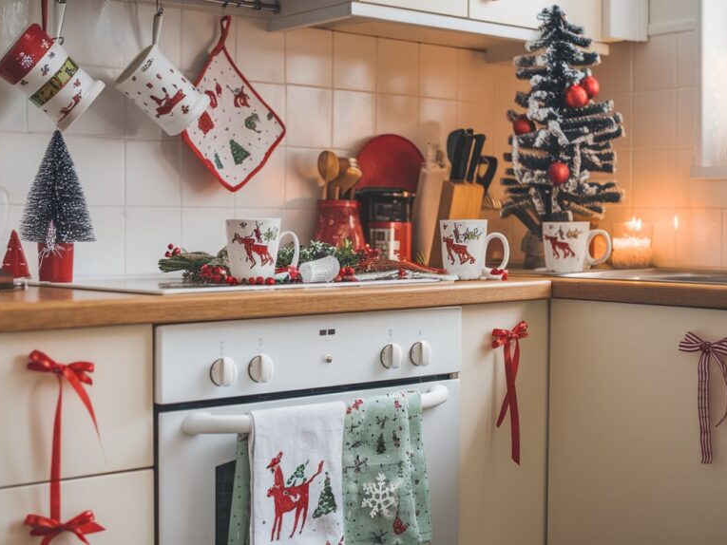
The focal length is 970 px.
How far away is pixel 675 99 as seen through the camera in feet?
7.12

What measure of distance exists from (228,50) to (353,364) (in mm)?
768

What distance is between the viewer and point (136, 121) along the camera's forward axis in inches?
72.6

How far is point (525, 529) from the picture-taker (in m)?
1.80

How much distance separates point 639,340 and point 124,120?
1021 millimetres

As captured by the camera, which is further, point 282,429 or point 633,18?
point 633,18

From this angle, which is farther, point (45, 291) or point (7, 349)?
point (45, 291)

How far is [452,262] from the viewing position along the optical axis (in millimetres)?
1794

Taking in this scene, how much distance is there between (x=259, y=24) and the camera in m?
1.98

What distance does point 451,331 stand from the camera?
163 cm

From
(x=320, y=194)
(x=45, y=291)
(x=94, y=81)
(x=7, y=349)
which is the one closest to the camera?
(x=7, y=349)

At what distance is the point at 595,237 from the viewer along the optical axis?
2215 millimetres

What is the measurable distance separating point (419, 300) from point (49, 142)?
68cm

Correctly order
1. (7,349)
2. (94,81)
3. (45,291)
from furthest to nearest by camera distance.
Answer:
(94,81) > (45,291) > (7,349)

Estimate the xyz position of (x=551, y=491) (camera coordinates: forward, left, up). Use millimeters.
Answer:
(1830, -353, -411)

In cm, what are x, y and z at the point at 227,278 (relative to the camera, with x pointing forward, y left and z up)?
(154, 21, -1)

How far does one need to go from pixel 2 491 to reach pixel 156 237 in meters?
0.75

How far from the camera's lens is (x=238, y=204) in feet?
6.46

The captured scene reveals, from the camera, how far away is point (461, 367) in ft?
5.46

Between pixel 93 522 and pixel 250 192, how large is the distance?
0.88m

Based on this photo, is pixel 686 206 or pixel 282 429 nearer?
pixel 282 429

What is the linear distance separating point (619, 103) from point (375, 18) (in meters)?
0.74

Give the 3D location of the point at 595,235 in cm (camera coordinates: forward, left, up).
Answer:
(215, -51, 8)
